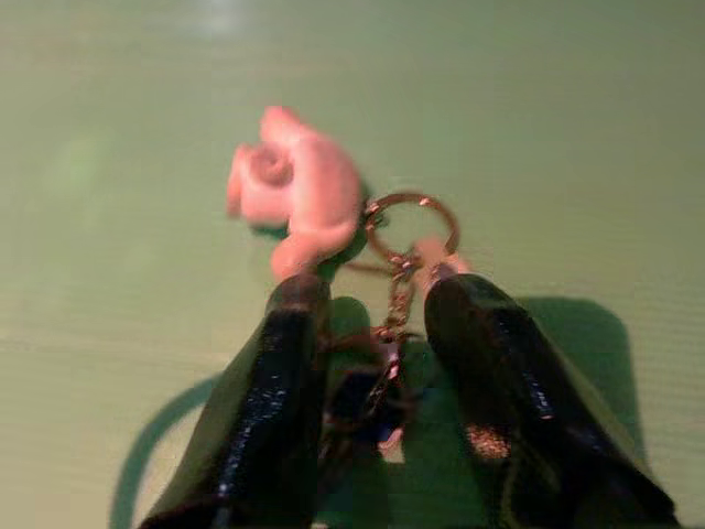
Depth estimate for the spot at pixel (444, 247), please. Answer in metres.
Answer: roughly 0.130 metres
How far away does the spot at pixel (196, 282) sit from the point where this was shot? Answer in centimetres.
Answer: roughly 13.0 centimetres
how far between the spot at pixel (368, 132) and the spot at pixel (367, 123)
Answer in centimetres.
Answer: roughly 0.4 centimetres
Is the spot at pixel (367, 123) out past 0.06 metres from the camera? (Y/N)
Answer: Y
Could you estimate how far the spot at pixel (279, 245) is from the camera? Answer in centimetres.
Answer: roughly 12.1 centimetres
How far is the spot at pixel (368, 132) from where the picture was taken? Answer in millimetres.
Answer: roughly 152 millimetres
